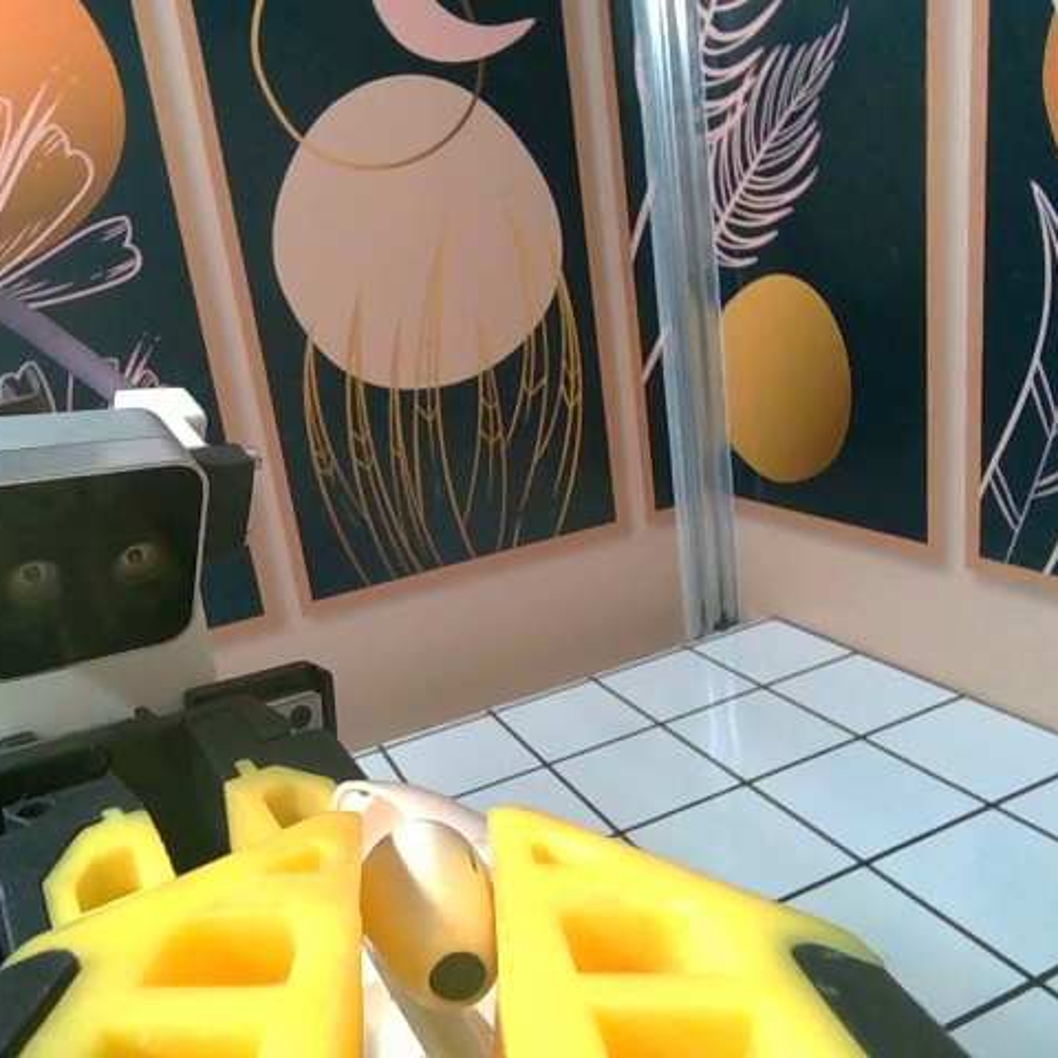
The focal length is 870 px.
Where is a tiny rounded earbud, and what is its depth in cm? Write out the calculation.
Position in the image: (424, 898)
Edge pixels: (428, 821), (428, 1006)
Size in pixels = 1006 - 821 = 185 px
Actual size ~ 1.8 cm
Distance from the camera = focal length * actual size / size in pixels = 870 * 1.8 / 185 = 8.5 cm
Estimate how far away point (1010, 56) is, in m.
0.509
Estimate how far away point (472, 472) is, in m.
0.791
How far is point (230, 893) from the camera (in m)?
0.072
